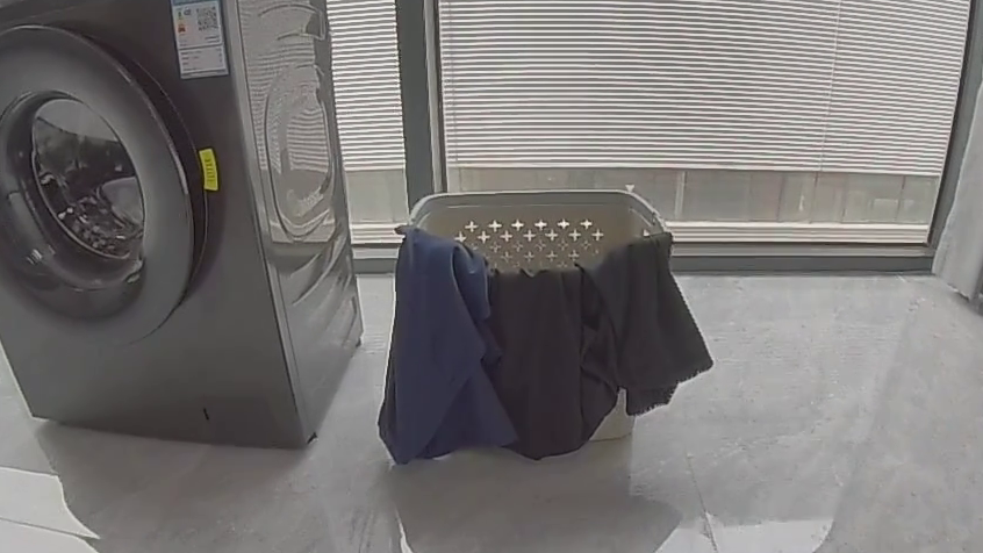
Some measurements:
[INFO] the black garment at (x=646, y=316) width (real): 0.120 m.
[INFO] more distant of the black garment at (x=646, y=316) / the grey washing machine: The black garment.
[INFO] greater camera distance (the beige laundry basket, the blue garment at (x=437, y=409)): The beige laundry basket.
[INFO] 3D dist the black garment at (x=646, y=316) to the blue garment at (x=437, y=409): 0.312 m.
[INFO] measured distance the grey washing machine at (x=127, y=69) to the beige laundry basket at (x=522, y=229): 0.662 m.
